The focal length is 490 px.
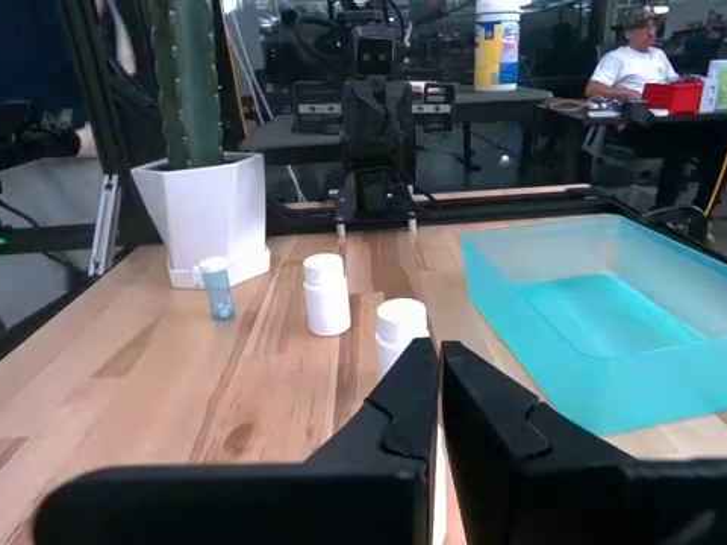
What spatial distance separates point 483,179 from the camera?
3650 millimetres

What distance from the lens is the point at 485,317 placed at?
47.9 cm

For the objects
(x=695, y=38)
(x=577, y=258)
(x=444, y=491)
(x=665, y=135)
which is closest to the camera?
(x=444, y=491)

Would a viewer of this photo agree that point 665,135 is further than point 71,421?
Yes

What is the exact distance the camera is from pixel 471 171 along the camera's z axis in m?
3.796

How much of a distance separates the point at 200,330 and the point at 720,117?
101.09 inches

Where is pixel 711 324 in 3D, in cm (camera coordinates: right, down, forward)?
(30.7, 4.6, 40.8)

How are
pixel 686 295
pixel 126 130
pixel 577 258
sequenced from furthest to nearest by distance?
pixel 126 130 → pixel 577 258 → pixel 686 295

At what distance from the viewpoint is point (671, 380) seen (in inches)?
11.83

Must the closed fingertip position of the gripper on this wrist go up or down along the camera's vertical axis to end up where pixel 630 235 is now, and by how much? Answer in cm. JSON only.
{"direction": "up", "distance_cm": 5.9}

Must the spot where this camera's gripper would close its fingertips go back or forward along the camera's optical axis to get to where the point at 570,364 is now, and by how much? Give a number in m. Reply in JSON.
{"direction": "forward", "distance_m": 0.204}

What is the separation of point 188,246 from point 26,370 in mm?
199

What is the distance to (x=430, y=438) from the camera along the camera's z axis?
0.212 feet

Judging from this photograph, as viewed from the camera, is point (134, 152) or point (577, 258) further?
point (134, 152)

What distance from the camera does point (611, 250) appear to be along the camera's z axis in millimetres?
543

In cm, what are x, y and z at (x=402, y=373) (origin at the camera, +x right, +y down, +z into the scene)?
(0.7, 1.8, 8.7)

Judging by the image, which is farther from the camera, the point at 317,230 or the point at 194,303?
the point at 317,230

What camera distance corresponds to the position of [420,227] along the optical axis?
0.757 m

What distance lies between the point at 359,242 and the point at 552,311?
0.312 metres

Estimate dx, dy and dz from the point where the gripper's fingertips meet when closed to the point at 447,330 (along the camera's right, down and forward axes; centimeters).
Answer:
(6.3, 3.7, 35.7)

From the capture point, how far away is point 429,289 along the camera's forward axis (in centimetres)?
55.0

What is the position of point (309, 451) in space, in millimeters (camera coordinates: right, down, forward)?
(-36, 122, 335)

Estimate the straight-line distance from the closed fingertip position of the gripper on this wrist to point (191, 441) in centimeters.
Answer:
30.3

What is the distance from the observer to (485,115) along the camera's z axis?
3.942 ft

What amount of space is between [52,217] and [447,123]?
640mm

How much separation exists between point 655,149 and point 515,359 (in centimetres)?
251.5

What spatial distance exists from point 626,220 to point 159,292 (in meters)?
0.548
